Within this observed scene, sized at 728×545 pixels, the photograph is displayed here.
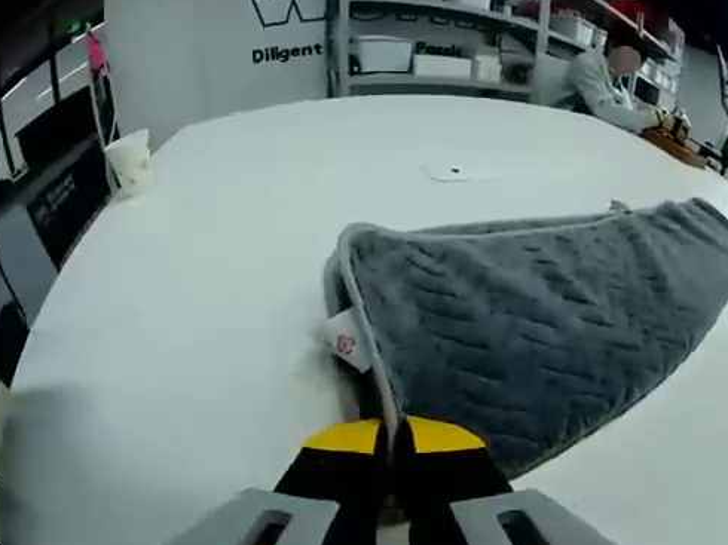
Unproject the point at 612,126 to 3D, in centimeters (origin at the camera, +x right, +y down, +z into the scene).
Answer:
(100.8, -62.0, 89.3)

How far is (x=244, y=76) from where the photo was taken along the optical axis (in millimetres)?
1895

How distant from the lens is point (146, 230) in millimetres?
285

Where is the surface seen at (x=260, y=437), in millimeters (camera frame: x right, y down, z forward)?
(-51, 78, 131)

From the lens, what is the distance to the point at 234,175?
0.37 metres

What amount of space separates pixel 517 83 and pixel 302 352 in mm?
3124

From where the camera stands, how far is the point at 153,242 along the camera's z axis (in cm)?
26.5

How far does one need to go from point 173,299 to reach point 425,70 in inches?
88.78

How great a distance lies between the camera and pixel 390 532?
0.310 ft

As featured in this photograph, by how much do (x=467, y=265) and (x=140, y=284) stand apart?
0.26 m

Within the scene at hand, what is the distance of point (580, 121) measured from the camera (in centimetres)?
80.9

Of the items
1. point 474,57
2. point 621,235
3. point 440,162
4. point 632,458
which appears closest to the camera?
point 632,458

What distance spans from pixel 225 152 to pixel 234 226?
10.51 inches

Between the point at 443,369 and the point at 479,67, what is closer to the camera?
the point at 443,369

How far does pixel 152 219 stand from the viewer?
304 mm

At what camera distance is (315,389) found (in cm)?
15.2

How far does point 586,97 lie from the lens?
101.5 centimetres

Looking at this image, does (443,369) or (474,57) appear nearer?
(443,369)

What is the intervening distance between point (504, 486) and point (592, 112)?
1.60m

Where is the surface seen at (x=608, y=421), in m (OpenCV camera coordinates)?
(0.131, 0.081, 0.118)

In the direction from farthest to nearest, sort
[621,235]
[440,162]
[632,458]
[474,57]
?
1. [474,57]
2. [440,162]
3. [621,235]
4. [632,458]

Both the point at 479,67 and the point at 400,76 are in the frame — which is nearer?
the point at 400,76

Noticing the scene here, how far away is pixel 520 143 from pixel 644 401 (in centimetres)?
48.2
